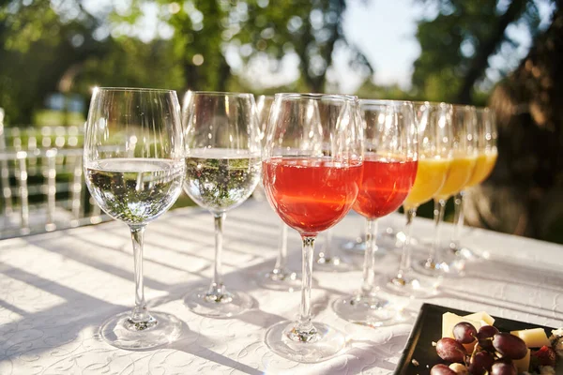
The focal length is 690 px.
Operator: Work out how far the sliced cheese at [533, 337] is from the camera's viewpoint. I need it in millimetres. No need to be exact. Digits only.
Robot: 513
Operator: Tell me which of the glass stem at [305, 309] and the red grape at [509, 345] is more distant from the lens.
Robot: glass stem
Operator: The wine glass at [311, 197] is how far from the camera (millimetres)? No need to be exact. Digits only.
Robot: 549
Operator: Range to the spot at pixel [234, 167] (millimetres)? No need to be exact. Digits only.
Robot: 635
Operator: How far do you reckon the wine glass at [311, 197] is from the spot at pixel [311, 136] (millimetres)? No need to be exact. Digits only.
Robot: 49
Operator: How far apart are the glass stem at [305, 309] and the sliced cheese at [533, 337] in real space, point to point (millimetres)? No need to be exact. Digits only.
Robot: 178
